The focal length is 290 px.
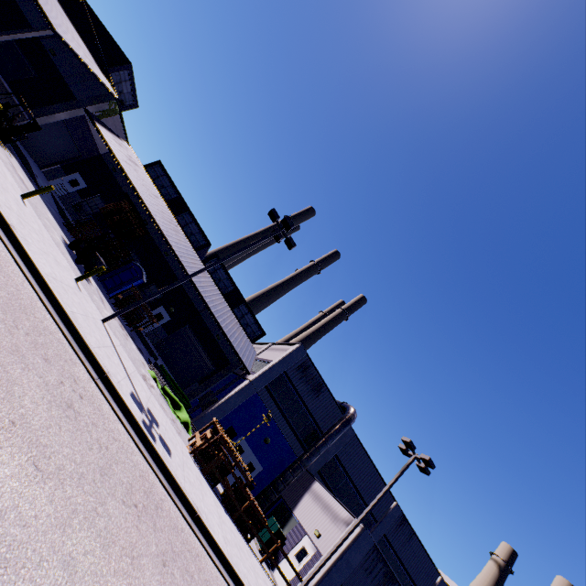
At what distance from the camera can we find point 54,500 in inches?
154

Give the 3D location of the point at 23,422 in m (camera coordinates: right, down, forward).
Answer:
(-3.91, 1.88, 4.25)

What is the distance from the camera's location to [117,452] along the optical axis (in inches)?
266

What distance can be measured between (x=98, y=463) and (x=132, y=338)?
52.6 ft

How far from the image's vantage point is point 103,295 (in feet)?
62.2

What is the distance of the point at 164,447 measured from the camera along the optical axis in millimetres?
9797

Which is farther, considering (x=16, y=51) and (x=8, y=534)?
(x=16, y=51)

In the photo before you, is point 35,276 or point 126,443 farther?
point 35,276

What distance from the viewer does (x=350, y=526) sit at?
52.2 feet

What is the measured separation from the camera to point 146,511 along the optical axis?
249 inches

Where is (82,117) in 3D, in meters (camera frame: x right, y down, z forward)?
(-16.53, -13.79, 23.05)

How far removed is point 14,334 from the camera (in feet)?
18.1

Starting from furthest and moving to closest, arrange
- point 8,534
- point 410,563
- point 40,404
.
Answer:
1. point 410,563
2. point 40,404
3. point 8,534

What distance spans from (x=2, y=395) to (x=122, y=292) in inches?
750

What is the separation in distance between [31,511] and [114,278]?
21.0 meters

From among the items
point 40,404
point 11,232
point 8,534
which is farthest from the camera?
point 11,232

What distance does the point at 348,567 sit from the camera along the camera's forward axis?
14625 millimetres

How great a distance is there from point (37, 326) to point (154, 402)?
7.26 m

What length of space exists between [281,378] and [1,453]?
2062 centimetres

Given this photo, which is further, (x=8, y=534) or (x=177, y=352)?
(x=177, y=352)

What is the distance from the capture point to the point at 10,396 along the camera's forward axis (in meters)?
4.32

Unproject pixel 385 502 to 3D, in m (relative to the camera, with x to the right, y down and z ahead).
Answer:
(7.90, 17.80, 24.92)

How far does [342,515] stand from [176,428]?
35.7 feet
